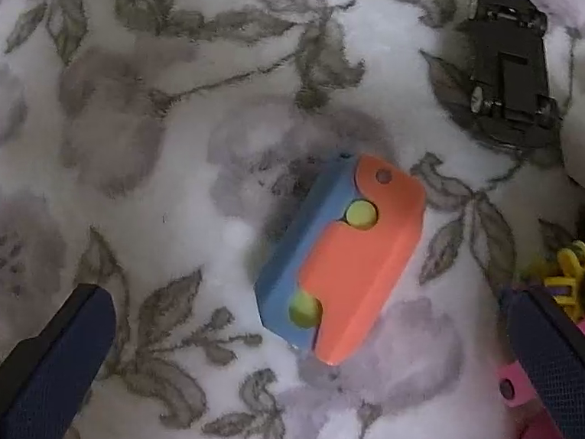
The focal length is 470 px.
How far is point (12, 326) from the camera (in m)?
0.152
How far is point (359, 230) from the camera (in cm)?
15.2
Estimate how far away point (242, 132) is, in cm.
17.9
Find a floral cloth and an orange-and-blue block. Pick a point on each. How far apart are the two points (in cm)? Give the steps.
Floral cloth: pixel (20, 58), depth ~ 18.2 cm
Orange-and-blue block: pixel (345, 253), depth ~ 14.9 cm
Offset in the image plane ~ 16.2 cm
Depth offset = 18.2 - 14.9 = 3.3 cm
Distance = sqrt(offset in the image plane**2 + depth offset**2) = sqrt(16.2**2 + 3.3**2) = 16.5 cm
